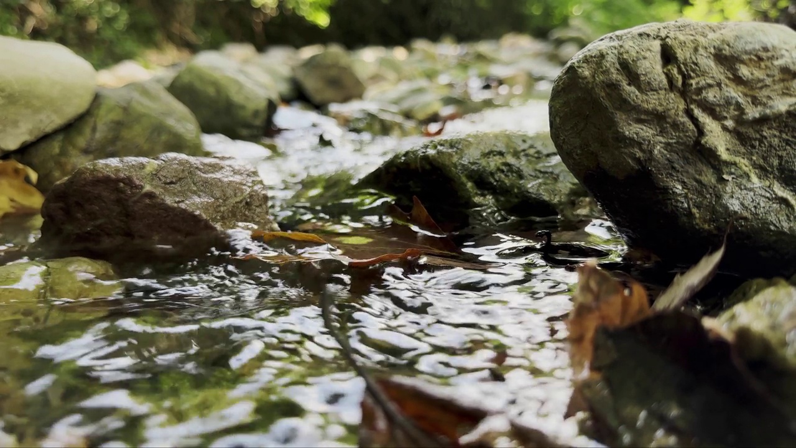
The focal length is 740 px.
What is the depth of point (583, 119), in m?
0.46
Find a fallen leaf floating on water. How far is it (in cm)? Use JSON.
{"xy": [377, 242], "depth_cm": 54.6}
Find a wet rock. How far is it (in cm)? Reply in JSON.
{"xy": [152, 207], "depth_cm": 55.6}
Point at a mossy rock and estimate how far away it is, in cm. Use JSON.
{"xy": [481, 178], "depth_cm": 62.3}
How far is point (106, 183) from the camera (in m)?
0.55
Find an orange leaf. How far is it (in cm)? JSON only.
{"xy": [601, 311], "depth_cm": 35.1}
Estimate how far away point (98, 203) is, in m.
0.55
